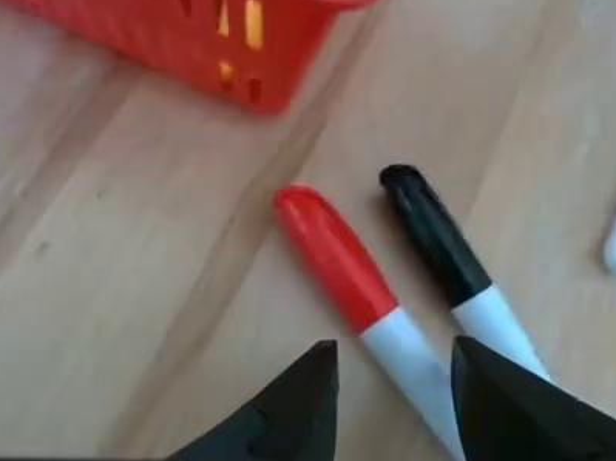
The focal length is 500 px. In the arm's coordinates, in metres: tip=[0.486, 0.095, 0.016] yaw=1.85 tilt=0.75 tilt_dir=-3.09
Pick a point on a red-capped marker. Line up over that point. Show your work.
Red-capped marker: pixel (338, 258)
Spot straight below the gripper: (383, 360)
Gap right in the image ≈ -0.012 m
Gap up in the image ≈ 0.023 m
Image right, in the arm's axes = (cos(yaw), sin(yaw)) = (cos(1.85), sin(1.85)) = (-0.276, 0.961)
Image up, in the arm's axes = (-sin(yaw), cos(yaw)) = (-0.961, -0.276)
Move = gap right × image right + gap up × image up = -0.012 × (-0.276, 0.961) + 0.023 × (-0.961, -0.276) = (-0.019, -0.018) m
Target = tip + move = (0.486, 0.095) + (-0.019, -0.018) = (0.467, 0.077) m
Distance to move = √((-0.019)² + (-0.018)²) = 0.026 m
Lined up before moving (within 0.02 m)? 0.026 ≥ 0.02, so no
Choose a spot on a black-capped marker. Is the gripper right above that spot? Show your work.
Black-capped marker: pixel (437, 245)
Spot straight below the gripper: (383, 360)
Gap right in the image ≈ 0.013 m
Gap up in the image ≈ 0.028 m
Image right, in the arm's axes = (cos(yaw), sin(yaw)) = (cos(1.85), sin(1.85)) = (-0.276, 0.961)
Image up, in the arm's axes = (-sin(yaw), cos(yaw)) = (-0.961, -0.276)
Move = gap right × image right + gap up × image up = 0.013 × (-0.276, 0.961) + 0.028 × (-0.961, -0.276) = (-0.030, 0.005) m
Target = tip + move = (0.486, 0.095) + (-0.030, 0.005) = (0.456, 0.100) m
Distance to move = √((-0.030)² + 0.005²) = 0.030 m
Lined up (within 0.02 m)? 0.030 ≥ 0.02, so no
